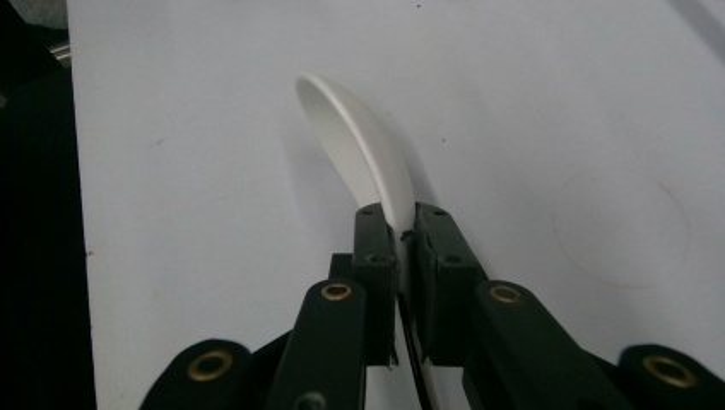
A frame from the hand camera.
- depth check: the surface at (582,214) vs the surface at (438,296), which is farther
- The surface at (582,214), by depth.
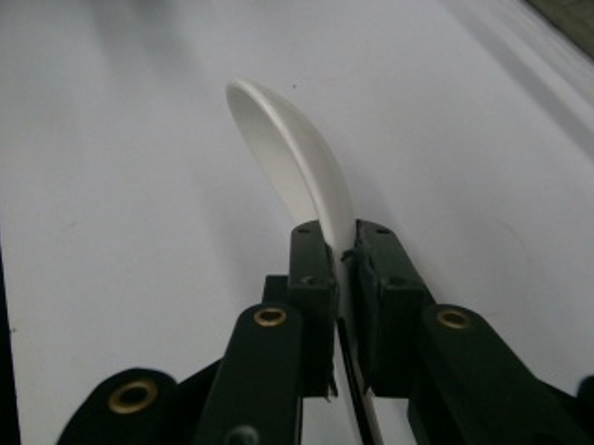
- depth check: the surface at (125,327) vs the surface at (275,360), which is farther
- The surface at (125,327), by depth.
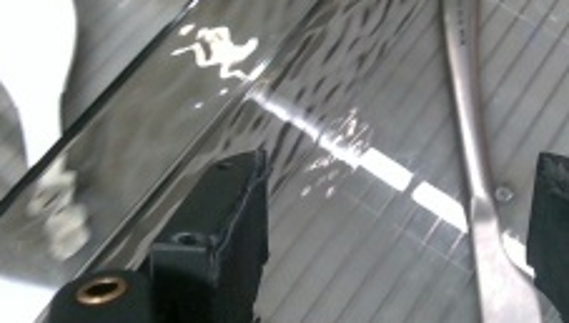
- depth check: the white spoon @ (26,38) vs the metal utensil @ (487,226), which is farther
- The white spoon, by depth.
